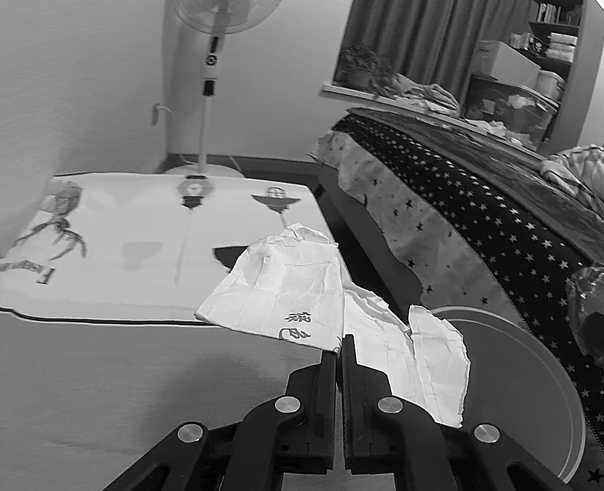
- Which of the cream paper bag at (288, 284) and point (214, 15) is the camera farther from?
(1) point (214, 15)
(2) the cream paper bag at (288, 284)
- (1) point (214, 15)
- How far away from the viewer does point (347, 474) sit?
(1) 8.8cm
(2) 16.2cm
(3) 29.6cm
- (2) 16.2cm
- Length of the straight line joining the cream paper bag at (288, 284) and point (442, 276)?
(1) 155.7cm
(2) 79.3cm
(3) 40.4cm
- (3) 40.4cm
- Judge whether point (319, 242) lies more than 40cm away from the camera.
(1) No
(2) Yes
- (1) No
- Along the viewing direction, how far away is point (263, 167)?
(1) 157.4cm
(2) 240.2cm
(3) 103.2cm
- (1) 157.4cm
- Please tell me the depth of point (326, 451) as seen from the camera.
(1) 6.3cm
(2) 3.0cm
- (1) 6.3cm
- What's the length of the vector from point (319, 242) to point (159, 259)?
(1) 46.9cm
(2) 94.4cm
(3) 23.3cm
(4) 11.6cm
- (3) 23.3cm
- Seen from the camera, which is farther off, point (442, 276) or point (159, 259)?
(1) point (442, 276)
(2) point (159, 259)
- (1) point (442, 276)
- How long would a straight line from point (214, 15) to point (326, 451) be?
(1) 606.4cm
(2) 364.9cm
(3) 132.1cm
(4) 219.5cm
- (3) 132.1cm
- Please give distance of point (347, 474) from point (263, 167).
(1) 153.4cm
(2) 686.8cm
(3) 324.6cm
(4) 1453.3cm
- (1) 153.4cm
